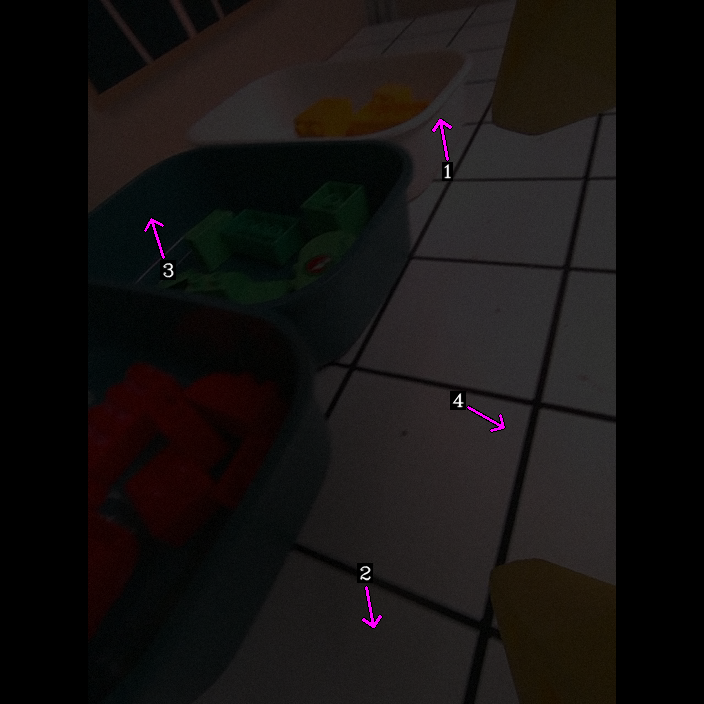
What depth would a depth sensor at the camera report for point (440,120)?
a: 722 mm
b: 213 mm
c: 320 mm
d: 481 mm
c
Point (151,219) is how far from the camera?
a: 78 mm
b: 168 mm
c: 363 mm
c
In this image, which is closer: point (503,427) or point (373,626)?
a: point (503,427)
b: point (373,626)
b
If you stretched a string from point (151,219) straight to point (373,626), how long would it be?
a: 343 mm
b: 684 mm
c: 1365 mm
a
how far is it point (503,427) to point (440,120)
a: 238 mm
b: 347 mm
a
